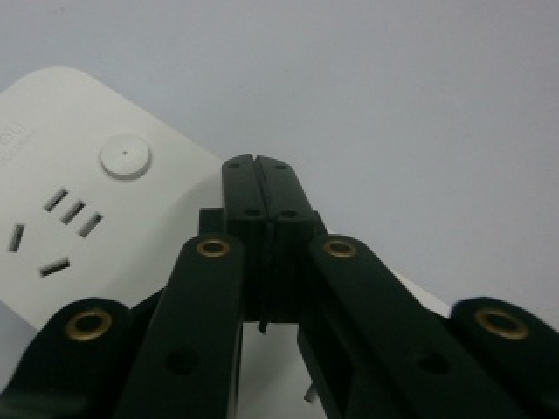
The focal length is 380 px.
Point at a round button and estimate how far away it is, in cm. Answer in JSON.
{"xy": [124, 157], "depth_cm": 11.2}
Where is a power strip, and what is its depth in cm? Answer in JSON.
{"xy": [21, 217], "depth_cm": 10.4}
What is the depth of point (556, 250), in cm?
14.7
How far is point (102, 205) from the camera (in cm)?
10.8
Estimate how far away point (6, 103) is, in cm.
11.8
